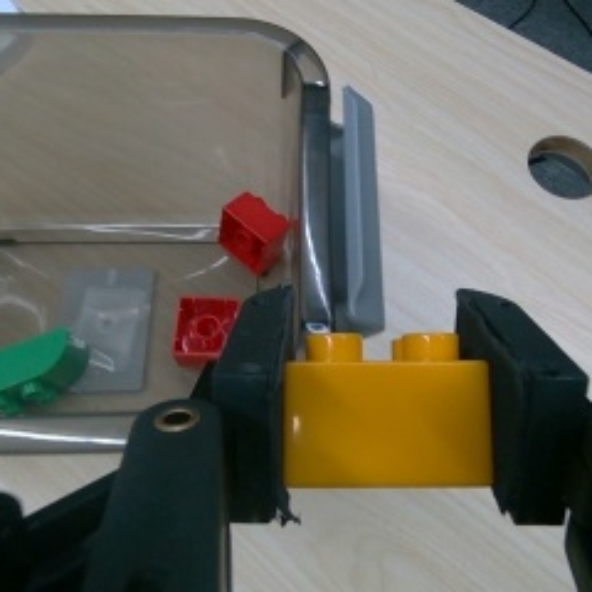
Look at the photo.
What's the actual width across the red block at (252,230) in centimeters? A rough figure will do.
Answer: 4 centimeters.
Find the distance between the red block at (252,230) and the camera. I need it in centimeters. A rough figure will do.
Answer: 28 centimeters.
